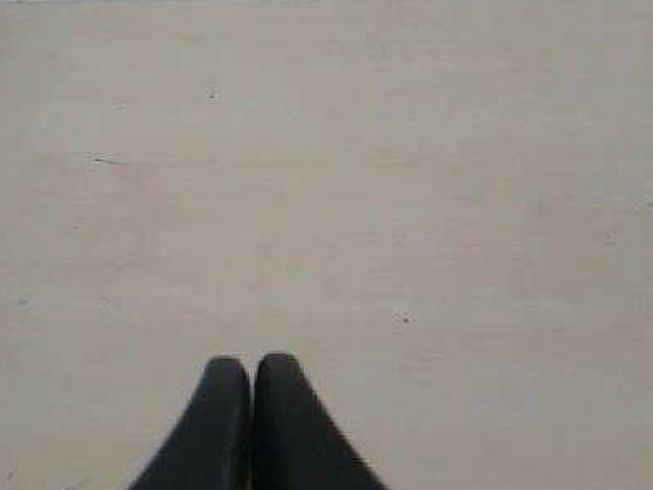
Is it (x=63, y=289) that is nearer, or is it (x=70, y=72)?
(x=63, y=289)

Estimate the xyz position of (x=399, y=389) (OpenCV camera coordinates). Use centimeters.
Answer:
(2.9, 5.8, 34.2)

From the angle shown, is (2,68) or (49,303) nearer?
(49,303)

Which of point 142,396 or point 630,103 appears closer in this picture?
point 142,396

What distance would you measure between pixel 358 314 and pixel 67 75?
0.30 meters

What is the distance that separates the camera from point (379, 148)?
0.48m

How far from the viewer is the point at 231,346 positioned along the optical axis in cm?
35.9

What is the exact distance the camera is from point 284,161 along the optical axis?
47.1 centimetres

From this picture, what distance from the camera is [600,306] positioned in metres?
0.38

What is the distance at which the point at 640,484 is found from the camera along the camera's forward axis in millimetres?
311

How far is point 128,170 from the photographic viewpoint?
465 mm

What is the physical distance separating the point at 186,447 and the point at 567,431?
0.27 metres

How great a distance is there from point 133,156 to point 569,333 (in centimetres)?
25.9

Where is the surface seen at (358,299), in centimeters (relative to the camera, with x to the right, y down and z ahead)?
(1.4, 2.5, 38.3)

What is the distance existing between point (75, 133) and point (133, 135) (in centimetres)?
3.7

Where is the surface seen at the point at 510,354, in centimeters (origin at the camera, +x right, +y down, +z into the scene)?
(7.7, 4.6, 35.7)

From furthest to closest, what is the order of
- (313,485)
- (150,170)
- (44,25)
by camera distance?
(44,25), (150,170), (313,485)

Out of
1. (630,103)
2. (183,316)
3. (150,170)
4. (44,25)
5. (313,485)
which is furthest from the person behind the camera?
(44,25)

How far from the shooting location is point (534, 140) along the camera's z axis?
0.49 metres

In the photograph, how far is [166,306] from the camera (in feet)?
1.24

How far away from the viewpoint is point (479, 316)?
1.229 ft

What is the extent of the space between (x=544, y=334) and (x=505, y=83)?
0.23 meters

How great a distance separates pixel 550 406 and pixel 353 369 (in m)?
0.08
